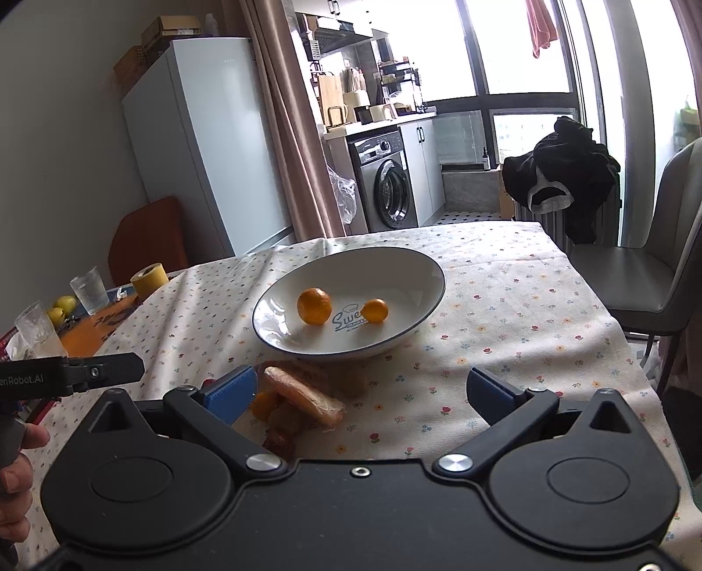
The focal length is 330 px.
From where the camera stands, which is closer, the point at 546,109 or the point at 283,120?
the point at 283,120

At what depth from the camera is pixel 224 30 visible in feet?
3.221

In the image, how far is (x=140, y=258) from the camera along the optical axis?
1084mm

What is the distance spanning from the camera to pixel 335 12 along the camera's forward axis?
1509 millimetres

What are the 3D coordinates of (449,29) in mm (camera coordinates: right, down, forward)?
(740, -2164, 2008)

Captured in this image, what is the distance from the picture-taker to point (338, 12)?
60.32 inches

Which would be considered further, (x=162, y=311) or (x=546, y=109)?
(x=546, y=109)

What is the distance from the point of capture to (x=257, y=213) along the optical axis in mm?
1175

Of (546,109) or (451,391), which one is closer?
(451,391)

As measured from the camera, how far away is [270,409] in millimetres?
242

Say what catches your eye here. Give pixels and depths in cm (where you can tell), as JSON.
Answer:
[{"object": "grey chair", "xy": [636, 272], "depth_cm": 74.7}, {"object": "small kumquat", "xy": [375, 310], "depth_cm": 32.8}, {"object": "white bowl", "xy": [395, 268], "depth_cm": 38.6}, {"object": "water glass", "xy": [90, 290]}, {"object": "yellow tape roll", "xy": [149, 275], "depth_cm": 56.3}, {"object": "peeled citrus", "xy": [285, 419], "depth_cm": 22.7}]

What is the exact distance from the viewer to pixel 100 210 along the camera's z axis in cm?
104.5

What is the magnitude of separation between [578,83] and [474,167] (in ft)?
3.985

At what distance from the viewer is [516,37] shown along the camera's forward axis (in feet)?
5.729

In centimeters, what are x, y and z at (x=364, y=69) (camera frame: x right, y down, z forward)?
(3.4, -195.0, 242.9)

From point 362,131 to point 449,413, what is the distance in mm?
1754

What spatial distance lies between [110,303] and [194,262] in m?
0.627

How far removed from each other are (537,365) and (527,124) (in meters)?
2.709
